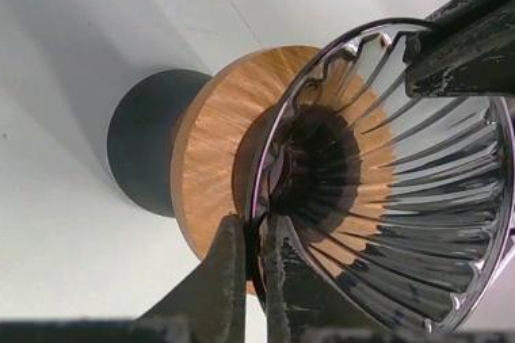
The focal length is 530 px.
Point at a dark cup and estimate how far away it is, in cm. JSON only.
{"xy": [147, 141], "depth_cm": 28.4}
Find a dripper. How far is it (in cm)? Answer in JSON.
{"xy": [424, 175], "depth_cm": 20.3}
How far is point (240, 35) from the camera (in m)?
0.339
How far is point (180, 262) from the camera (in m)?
0.342
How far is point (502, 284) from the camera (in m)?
0.527
